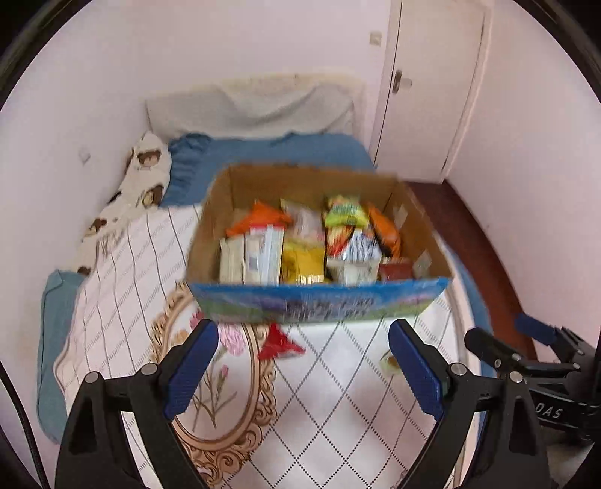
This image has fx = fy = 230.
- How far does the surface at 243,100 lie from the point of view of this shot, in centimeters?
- 121 centimetres
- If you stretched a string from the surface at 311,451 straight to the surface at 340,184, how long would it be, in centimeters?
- 43 centimetres
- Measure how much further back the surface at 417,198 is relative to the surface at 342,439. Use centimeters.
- 157 centimetres
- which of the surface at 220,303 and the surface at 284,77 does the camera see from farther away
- the surface at 284,77
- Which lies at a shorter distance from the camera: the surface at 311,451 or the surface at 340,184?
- the surface at 311,451
